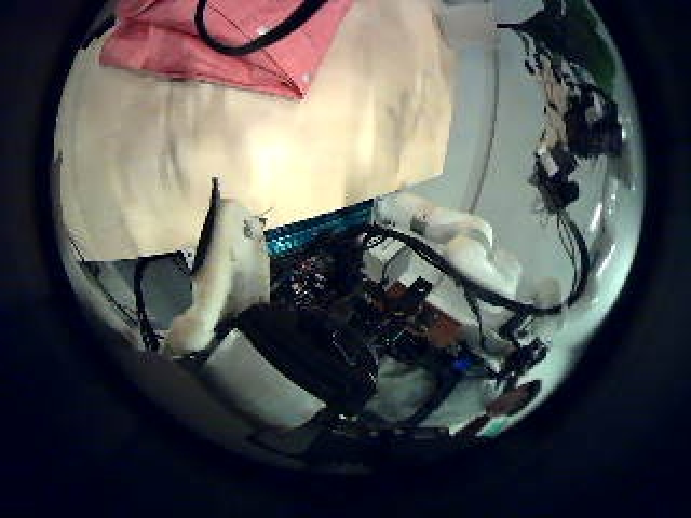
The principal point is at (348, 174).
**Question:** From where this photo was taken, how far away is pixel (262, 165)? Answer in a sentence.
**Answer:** The camera is 8.3in from pixel (262, 165).

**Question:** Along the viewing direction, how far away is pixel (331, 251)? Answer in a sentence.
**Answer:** I'd say 19.2in.

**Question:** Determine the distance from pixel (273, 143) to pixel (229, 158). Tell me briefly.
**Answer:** 2.4in or so.

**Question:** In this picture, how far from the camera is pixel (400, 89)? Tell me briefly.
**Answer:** Roughly 13.8in from the viewpoint.

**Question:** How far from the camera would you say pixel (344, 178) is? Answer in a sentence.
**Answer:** I'd say 12.5in.

